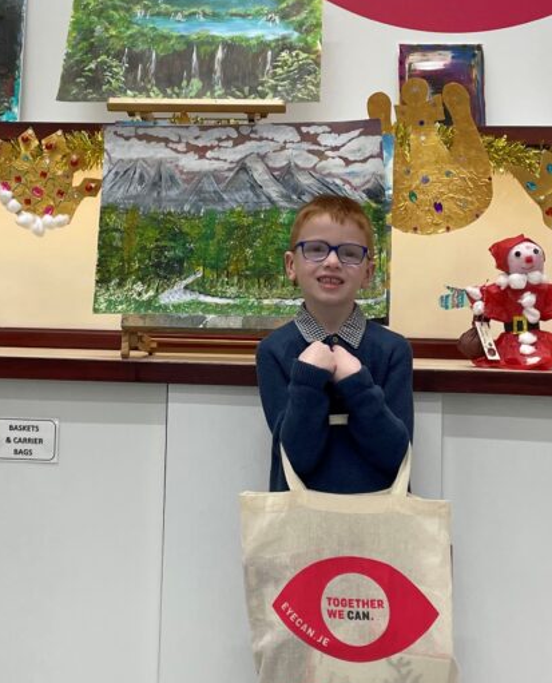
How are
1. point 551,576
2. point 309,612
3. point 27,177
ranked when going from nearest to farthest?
point 309,612, point 551,576, point 27,177

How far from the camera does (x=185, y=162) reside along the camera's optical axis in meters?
2.11

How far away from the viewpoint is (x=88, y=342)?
2.56m

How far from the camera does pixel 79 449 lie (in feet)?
6.40

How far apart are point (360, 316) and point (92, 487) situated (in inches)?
25.3

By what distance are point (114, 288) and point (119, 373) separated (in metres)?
0.24

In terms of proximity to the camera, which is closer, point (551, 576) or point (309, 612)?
point (309, 612)

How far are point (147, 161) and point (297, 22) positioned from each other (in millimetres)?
606

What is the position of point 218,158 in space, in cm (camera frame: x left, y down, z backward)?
(12, -39, -210)

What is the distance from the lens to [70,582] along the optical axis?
1929 millimetres

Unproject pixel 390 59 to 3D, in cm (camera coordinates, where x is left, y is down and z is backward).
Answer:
(-29, -72, -251)

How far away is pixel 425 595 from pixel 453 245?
3.99 ft

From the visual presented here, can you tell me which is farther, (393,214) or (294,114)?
(294,114)

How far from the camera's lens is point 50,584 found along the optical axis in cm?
193

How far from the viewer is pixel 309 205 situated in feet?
5.69

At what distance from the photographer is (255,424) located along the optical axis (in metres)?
1.91

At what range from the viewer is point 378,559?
156 cm

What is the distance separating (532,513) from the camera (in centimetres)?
187

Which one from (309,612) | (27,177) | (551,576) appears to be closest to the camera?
(309,612)

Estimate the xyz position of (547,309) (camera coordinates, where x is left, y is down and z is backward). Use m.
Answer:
(-0.57, -0.07, -2.08)

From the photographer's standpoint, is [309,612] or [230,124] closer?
[309,612]

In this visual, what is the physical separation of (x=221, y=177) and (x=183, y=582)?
0.84 metres

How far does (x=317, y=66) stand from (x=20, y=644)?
1.48 m
